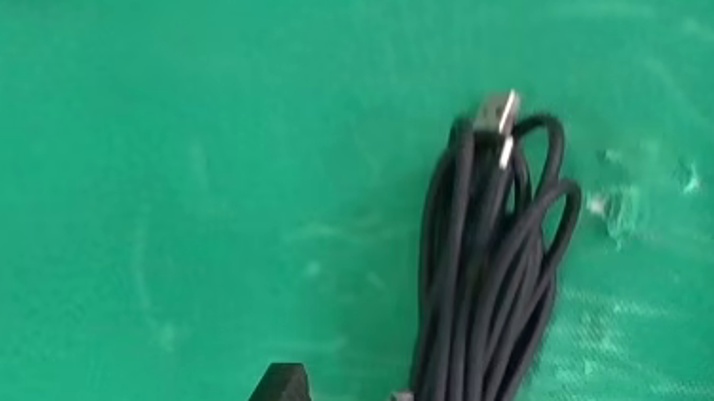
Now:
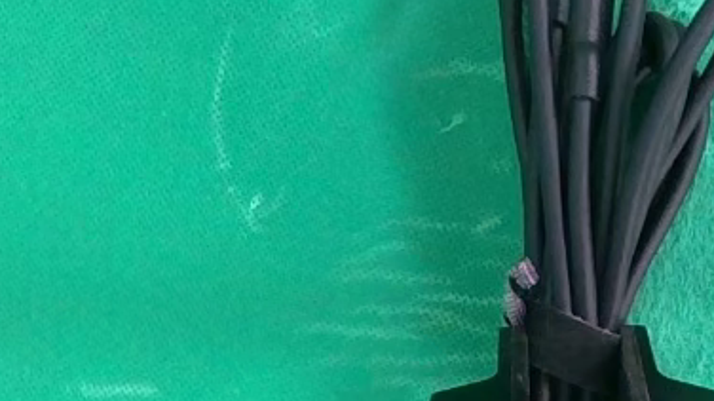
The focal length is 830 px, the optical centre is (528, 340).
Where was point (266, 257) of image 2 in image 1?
[175, 369]
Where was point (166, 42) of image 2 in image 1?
[97, 214]
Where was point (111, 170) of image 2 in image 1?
[54, 307]
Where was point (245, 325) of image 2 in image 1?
out of view
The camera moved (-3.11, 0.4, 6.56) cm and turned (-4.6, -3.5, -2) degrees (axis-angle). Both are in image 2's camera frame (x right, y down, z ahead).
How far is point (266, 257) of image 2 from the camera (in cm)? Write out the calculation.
Match in image 1: (175, 369)
Lens distortion: small
With the camera's turn undone = (175, 369) rotated by (4.6, 3.5, 2) degrees = (234, 291)
Disparity in y = 291 − 257 = 34 px
Pixels from centre = 291 − 340 = -49 px
Depth = (focal length × move down − pixels from centre × move ahead) ÷ disparity = (830 × 0.4 − (-49) × 6.56) ÷ 34 = (332 − (-321.44)) ÷ 34 = 653.44 ÷ 34 = 19.2 cm
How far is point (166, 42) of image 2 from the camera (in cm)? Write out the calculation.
Match in image 1: (97, 214)
Lens distortion: small
With the camera's turn undone = (97, 214) rotated by (4.6, 3.5, 2) degrees = (159, 136)
Disparity in y = 136 − 42 = 94 px
Pixels from centre = 136 − 340 = -204 px
Depth = (focal length × move down − pixels from centre × move ahead) ÷ disparity = (830 × 0.4 − (-204) × 6.56) ÷ 94 = (332 − (-1338.24)) ÷ 94 = 1670.24 ÷ 94 = 17.8 cm
